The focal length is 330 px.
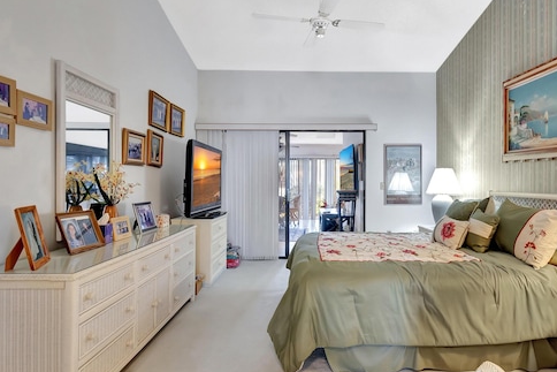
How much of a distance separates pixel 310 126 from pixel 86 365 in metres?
3.71

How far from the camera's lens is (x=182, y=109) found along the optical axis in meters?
4.32

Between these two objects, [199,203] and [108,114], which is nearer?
[108,114]

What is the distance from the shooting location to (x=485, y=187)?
3464mm

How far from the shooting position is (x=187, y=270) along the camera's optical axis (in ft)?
10.4

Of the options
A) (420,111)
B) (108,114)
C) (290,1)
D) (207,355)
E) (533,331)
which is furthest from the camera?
(420,111)

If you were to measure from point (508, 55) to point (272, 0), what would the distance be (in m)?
2.46

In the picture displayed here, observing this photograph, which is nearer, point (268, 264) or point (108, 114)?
point (108, 114)

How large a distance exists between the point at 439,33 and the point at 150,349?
4356mm

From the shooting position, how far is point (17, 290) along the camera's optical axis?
65.3 inches

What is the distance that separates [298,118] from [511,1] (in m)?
2.76

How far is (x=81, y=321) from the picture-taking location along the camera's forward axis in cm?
170

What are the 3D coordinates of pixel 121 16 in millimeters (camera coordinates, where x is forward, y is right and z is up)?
(2986, -1325, 1449)

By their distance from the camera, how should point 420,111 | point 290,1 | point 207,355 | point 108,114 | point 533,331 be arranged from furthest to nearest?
1. point 420,111
2. point 290,1
3. point 108,114
4. point 207,355
5. point 533,331

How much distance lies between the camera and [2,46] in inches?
74.8

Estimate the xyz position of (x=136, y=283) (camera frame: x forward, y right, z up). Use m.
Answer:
(2.22, -0.90, -0.63)

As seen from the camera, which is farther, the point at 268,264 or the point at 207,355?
the point at 268,264

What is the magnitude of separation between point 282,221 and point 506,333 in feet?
12.0

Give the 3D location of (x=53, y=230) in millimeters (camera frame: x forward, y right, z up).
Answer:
(2253, -1409, -284)

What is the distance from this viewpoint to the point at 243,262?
4.82m

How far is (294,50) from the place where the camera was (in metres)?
4.35

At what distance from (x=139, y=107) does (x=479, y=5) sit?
12.1 ft

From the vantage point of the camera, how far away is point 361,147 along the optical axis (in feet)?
16.1
